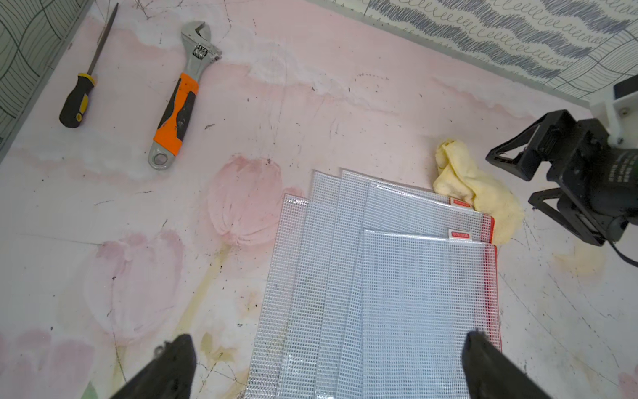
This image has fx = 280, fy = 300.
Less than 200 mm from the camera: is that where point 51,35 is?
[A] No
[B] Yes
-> A
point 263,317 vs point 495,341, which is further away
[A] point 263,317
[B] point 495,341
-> B
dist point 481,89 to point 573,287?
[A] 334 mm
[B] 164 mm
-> A
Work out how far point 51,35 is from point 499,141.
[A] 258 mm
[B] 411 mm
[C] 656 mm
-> C
